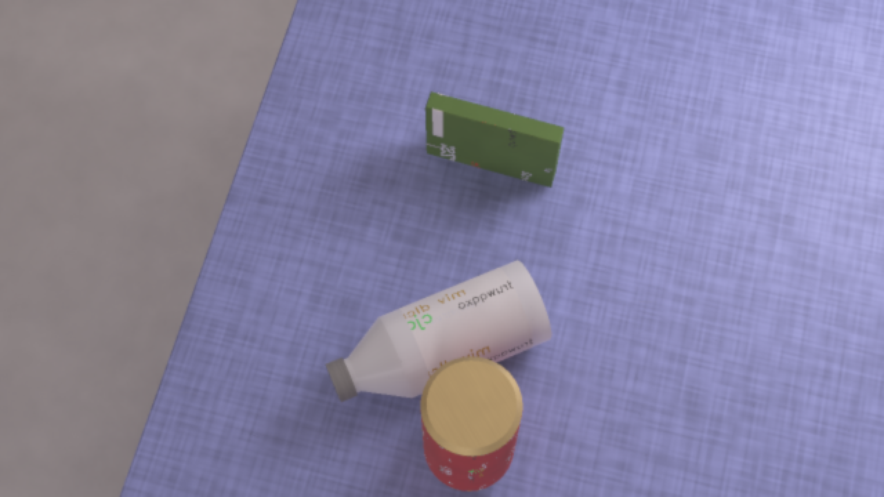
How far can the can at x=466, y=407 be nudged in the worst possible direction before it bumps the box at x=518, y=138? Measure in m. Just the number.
0.185

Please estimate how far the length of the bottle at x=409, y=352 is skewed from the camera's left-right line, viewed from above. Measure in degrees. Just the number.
24

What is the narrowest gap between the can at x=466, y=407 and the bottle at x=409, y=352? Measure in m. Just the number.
0.010

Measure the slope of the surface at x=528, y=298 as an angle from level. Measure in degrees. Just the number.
13

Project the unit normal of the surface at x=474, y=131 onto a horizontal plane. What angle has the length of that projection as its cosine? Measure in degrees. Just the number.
0

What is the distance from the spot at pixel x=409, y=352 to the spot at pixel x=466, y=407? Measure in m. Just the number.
0.091

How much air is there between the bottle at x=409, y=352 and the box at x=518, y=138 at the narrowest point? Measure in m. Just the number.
0.082

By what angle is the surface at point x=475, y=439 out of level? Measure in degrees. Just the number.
0

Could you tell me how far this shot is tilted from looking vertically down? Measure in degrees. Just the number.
22

